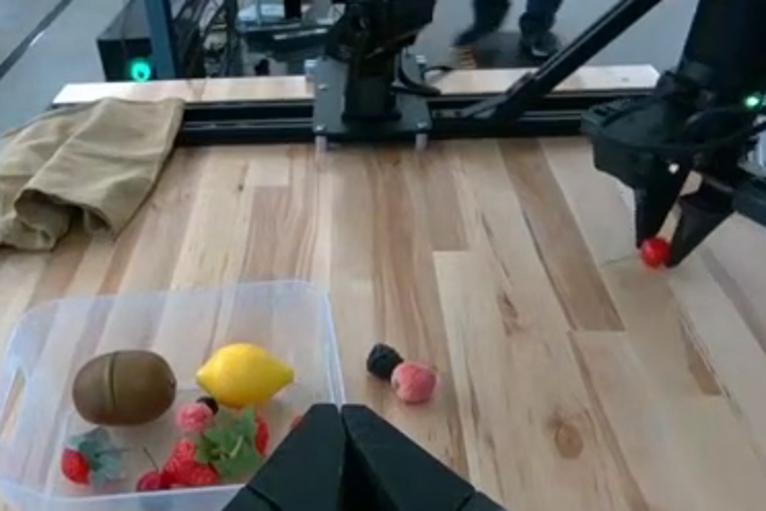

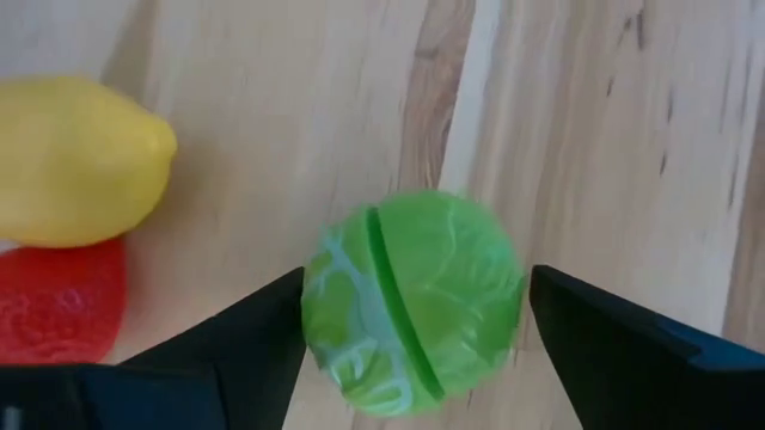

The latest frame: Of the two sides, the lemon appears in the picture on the left.
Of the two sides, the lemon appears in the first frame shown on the left.
